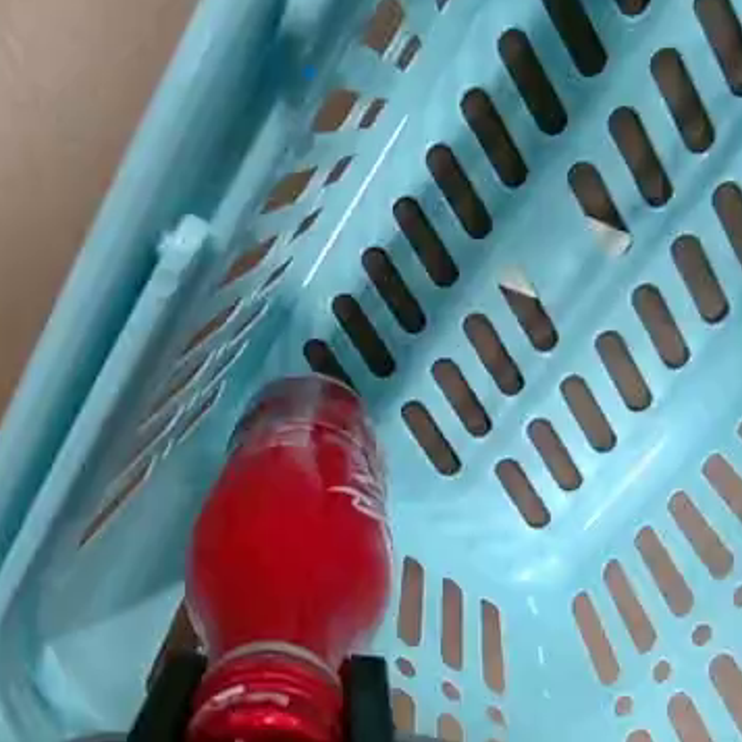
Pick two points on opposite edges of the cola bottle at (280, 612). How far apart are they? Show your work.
Physical span ≈ 4.4 cm
Endpoints: (187, 612), (382, 614)
Span in pixels = sqrt((382 - 187)^2 + (614 - 612)^2) = 195 px
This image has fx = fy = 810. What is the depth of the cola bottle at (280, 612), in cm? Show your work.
Depth = focal length * physical span / span in pixels = 810 * 4.4 / 195 = 18.3 cm
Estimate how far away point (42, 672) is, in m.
0.19
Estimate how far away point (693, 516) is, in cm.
29.6
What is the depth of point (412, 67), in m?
0.28
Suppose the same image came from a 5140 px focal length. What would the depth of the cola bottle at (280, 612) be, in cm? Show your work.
Depth = focal length * physical span / span in pixels = 5140 * 4.4 / 195 = 116.0 cm
